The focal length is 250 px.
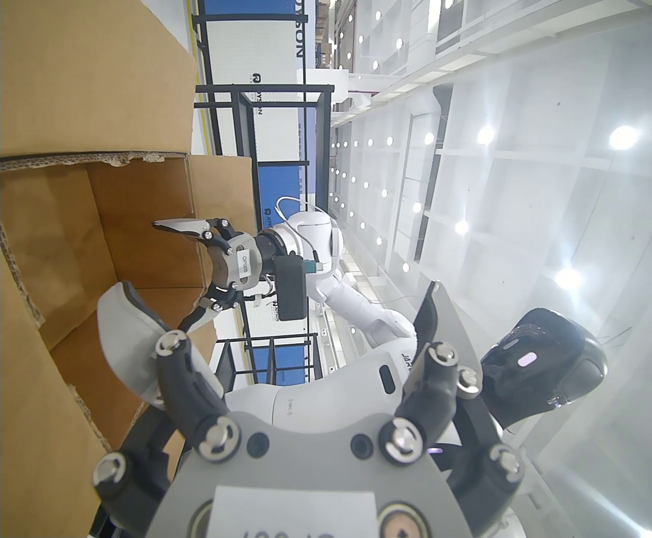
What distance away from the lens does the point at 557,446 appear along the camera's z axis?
3.015 m

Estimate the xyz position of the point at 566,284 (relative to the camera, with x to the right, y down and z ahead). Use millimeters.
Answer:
(3365, 142, 3007)

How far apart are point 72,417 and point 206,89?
41.29 inches

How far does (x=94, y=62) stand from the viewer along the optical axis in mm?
141

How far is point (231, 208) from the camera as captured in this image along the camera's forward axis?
421mm

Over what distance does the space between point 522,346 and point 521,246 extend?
13.278 ft

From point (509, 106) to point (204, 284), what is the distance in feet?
16.388

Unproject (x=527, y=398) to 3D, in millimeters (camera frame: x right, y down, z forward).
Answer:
(440, 252, 465)

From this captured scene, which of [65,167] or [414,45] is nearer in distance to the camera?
[65,167]

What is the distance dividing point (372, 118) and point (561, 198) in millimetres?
4613

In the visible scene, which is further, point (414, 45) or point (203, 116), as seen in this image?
point (414, 45)

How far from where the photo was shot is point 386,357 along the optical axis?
1.801 feet

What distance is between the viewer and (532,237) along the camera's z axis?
10.995ft

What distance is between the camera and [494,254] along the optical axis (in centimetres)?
385.4

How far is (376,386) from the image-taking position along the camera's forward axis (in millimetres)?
508

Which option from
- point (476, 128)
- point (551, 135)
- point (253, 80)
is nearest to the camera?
point (253, 80)

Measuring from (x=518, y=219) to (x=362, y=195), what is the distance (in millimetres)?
3933

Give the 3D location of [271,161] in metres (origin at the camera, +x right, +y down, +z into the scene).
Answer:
(-0.477, -1.351, 2.910)

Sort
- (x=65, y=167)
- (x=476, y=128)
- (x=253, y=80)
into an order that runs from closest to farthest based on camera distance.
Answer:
1. (x=65, y=167)
2. (x=253, y=80)
3. (x=476, y=128)

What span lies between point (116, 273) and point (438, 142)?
566.2 centimetres

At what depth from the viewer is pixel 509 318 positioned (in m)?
3.731

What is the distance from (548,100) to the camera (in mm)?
2953

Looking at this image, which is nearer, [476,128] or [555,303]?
[555,303]
